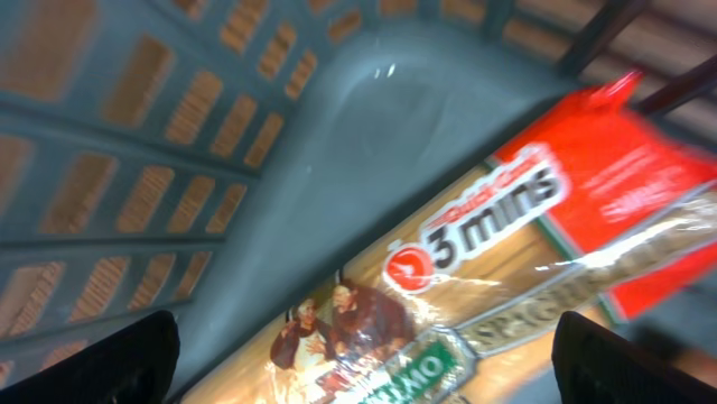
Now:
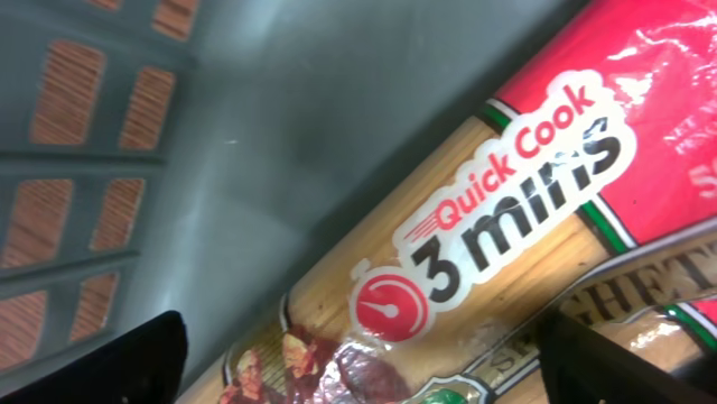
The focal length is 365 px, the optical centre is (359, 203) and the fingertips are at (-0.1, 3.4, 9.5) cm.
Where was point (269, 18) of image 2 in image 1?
[347, 94]
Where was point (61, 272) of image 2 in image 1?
[185, 243]
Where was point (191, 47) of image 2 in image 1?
[297, 104]
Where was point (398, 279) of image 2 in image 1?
[417, 251]
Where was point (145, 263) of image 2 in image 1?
[227, 249]
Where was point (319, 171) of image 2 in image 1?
[362, 196]
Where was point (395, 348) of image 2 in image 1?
[408, 296]
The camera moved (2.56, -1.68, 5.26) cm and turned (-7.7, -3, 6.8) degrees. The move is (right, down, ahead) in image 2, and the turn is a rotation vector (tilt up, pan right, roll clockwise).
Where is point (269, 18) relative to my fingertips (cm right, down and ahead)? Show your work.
Same point in image 1: (347, 94)
Lens distortion: small
With the camera's turn undone = (347, 94) rotated by (7.7, 3, -6.8) degrees = (350, 39)
Parallax in x = 350 − 269 = 81 px
Pixels from centre = 350 − 359 = -9 px
Depth = (focal length × move right − pixels from centre × move ahead) / parallax = (365 × 2.56 − (-9) × 5.26) / 81 = (934.4 − (-47.34)) / 81 = 981.74 / 81 = 12.1 cm
Right of the camera = (x − centre x) × depth / focal length = (269 − 359) × 12.1 / 365 = -3.0 cm
Down from the camera = (y − centre y) × depth / focal length = (18 − 203) × 12.1 / 365 = -6.1 cm
From the fingertips = (right, down, depth) − fingertips = (-3.0, -6.1, 12.1) − (-0.1, 3.4, 9.5) = (-2.9, -9.5, 2.6) cm
Is that point where the fingertips would close? no
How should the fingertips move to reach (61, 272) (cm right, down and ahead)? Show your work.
Same point in image 1: (185, 243)
Lens distortion: small
With the camera's turn undone = (185, 243) rotated by (7.7, 3, -6.8) degrees = (212, 212)
Parallax in x = 212 − 61 = 151 px
Pixels from centre = 212 − 359 = -147 px
Depth = (focal length × move right − pixels from centre × move ahead) / parallax = (365 × 2.56 − (-147) × 5.26) / 151 = (934.4 − (-773.22)) / 151 = 1707.62 / 151 = 11.3 cm
Right of the camera ≈ -9.4 cm
Down from the camera ≈ 2.2 cm
From the fingertips = (right, down, depth) − fingertips = (-9.4, 2.2, 11.3) − (-0.1, 3.4, 9.5) = (-9.3, -1.2, 1.8) cm
Is that point where the fingertips would close? no
